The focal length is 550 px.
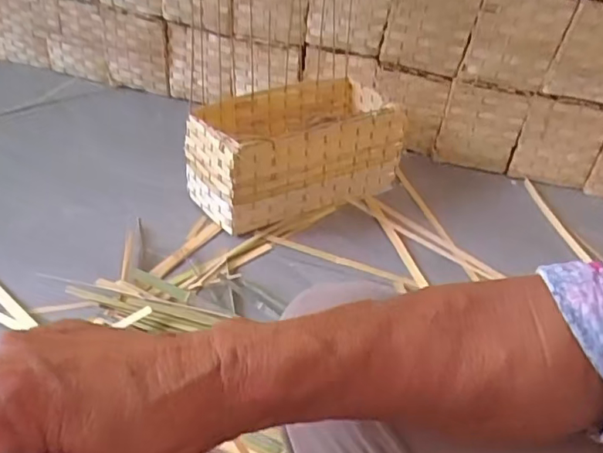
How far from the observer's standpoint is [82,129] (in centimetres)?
135.9

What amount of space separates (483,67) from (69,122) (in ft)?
3.281

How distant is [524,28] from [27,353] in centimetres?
116.1

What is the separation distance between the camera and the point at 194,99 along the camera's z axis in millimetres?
1572

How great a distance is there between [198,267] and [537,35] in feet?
2.718

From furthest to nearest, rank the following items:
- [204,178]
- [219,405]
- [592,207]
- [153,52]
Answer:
1. [153,52]
2. [592,207]
3. [204,178]
4. [219,405]

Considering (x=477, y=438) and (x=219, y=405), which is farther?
(x=477, y=438)

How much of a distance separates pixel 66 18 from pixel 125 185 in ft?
2.492

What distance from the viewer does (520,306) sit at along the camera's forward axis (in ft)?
0.866

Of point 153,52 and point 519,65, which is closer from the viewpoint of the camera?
point 519,65

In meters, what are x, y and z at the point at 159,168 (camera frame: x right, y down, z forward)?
(-0.336, -0.136, 1.289)

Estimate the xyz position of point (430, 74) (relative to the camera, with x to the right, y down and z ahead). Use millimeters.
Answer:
(300, -354, 1270)

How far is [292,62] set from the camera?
1.418 metres

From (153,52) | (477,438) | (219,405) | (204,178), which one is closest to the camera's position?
(219,405)

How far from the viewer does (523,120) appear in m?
1.250

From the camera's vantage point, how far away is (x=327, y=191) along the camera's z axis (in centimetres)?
117.5

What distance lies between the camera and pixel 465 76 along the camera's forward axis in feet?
3.979

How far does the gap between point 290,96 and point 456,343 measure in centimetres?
106.4

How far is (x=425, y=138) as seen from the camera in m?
1.357

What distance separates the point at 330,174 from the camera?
1150mm

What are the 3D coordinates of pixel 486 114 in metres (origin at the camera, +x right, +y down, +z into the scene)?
(0.425, -0.257, 1.256)

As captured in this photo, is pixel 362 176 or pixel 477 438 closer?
pixel 477 438

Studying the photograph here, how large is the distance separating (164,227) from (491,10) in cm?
80.9
